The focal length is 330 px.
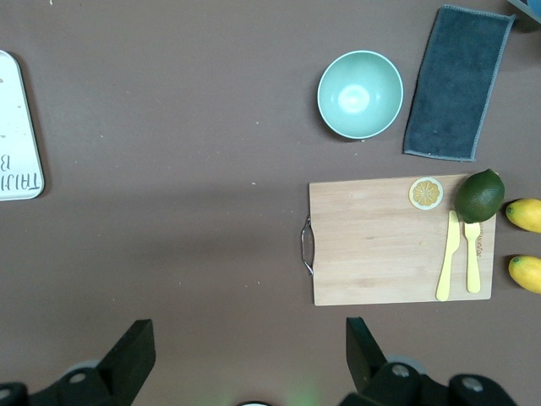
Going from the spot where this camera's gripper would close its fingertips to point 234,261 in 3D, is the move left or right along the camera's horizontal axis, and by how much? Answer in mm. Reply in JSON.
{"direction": "left", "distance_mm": 61}

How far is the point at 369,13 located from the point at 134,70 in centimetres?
41.2

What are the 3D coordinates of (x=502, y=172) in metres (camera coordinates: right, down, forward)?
(0.408, -0.056, 0.574)

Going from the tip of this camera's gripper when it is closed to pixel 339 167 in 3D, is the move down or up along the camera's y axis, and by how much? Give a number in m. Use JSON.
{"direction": "up", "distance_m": 0.126}

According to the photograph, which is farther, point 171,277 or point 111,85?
point 171,277

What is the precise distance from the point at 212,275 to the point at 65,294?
308mm

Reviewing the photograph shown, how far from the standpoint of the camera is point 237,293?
2.098 ft

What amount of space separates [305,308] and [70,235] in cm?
48.0

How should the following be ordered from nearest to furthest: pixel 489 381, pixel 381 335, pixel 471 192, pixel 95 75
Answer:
pixel 489 381, pixel 471 192, pixel 95 75, pixel 381 335

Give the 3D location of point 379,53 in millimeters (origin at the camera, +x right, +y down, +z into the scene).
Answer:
(180, -253, 547)

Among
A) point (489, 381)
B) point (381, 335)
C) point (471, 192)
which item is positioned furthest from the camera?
point (381, 335)

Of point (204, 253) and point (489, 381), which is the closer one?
point (489, 381)

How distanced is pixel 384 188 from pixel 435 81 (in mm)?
196

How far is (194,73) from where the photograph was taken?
566 millimetres

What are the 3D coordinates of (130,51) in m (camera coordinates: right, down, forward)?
(-0.246, -0.266, 0.564)

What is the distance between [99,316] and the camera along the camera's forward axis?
66.3cm

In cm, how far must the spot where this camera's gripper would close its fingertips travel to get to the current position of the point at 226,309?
51.2

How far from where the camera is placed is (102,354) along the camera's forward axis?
0.678 m

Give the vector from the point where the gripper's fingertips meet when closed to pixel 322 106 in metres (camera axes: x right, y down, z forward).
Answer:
(0.093, -0.220, 0.373)

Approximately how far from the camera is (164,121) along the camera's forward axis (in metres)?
0.584

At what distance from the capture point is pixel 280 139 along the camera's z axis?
581 mm

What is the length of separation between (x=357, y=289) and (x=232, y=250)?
25.0 cm

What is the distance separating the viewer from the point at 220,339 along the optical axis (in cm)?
66.0

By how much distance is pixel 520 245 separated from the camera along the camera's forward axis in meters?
0.598

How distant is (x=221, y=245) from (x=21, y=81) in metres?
0.464

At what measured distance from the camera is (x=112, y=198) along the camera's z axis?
615 millimetres
